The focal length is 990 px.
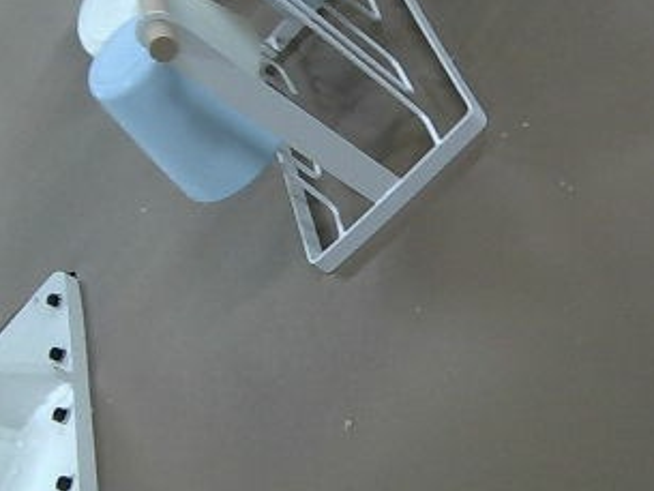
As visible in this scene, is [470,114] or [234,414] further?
[234,414]

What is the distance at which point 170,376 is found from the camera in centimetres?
66.4

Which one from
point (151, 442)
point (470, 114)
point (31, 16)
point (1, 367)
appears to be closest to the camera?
point (470, 114)

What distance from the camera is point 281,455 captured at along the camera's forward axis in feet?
1.785

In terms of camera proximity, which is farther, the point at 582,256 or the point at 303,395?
the point at 303,395

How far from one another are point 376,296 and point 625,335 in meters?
0.165

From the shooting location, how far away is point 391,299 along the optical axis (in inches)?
21.00

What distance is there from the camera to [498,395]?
17.66 inches

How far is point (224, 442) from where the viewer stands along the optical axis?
1.931 ft

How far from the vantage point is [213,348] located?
64.0cm

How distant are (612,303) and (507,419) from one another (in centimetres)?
7.0

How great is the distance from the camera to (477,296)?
0.486 meters

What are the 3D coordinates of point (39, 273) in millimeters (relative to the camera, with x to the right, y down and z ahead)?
(-251, 25, 895)

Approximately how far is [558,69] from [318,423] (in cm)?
22.7

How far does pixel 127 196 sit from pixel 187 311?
0.182 m

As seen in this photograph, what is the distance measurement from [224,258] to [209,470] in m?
0.153

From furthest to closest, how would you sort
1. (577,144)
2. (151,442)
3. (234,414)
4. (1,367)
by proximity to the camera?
(1,367) → (151,442) → (234,414) → (577,144)

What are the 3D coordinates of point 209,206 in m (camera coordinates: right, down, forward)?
(-0.084, -0.027, 0.722)

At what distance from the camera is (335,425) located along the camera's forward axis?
52.3 centimetres

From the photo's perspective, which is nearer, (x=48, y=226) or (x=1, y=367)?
(x=1, y=367)

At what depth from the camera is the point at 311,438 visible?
20.95 inches

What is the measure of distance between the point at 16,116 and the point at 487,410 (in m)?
0.819

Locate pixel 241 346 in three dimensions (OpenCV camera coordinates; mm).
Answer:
(-53, 63, 618)
